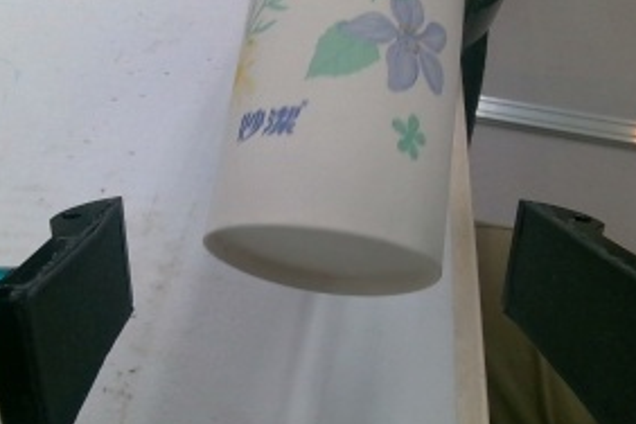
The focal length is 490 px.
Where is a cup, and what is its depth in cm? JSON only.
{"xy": [330, 208], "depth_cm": 9.5}
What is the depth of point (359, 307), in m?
0.240
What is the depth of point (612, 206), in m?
0.977
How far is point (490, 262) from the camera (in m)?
0.345
